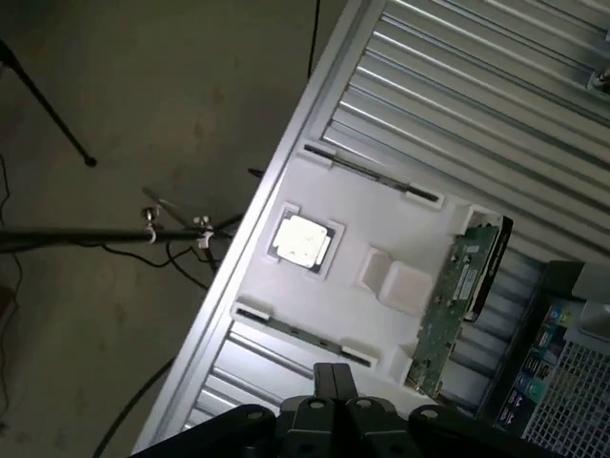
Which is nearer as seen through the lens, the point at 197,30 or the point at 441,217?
the point at 441,217

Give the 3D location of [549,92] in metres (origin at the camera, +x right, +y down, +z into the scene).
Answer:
(0.251, -0.144, 0.379)

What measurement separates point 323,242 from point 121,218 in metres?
1.119

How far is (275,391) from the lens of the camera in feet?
1.248

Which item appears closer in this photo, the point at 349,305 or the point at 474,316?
the point at 474,316

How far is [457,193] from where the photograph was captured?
1.247 ft

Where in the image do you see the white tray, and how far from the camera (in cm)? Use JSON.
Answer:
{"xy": [382, 216], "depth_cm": 37.2}

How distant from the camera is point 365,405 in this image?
110mm

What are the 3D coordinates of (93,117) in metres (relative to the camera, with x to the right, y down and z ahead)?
(-0.728, -0.400, 1.287)

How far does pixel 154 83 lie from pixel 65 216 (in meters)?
0.551

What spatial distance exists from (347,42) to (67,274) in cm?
128.7

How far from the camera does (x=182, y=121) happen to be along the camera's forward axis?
50.31 inches

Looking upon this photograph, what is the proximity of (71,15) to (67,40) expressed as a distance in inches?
3.53

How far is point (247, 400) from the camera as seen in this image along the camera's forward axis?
38.1 cm

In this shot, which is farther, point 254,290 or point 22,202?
point 22,202

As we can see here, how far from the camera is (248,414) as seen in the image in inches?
4.01

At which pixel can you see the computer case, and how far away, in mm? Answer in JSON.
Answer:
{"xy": [572, 402], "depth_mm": 286}

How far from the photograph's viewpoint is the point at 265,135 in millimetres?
1251

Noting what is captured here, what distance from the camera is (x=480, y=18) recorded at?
0.382 m
